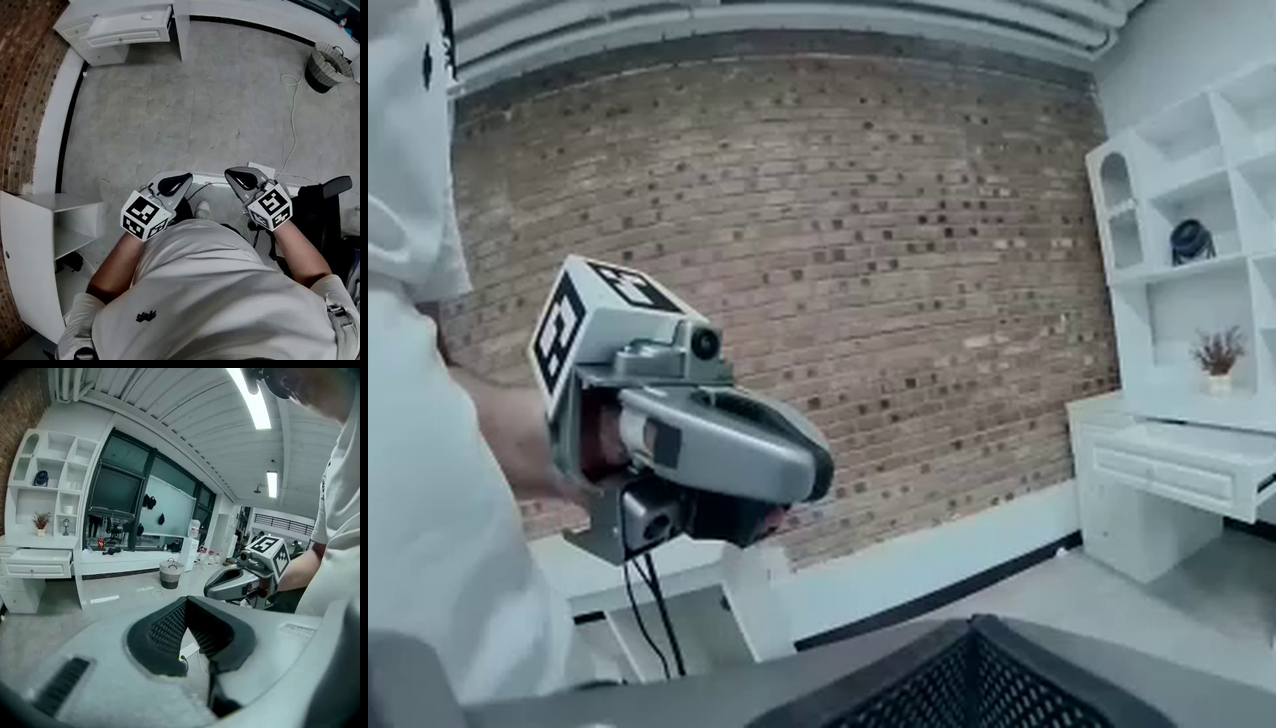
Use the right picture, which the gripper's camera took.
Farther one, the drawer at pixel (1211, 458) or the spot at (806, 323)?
It would be the spot at (806, 323).
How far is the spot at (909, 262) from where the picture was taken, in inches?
Looks like 63.5in.
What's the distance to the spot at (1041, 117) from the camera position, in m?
Its depth is about 1.696m.
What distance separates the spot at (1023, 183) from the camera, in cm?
Estimated at 167.1cm.
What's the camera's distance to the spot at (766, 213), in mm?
Approximately 1580mm.
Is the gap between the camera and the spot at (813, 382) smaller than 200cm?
yes
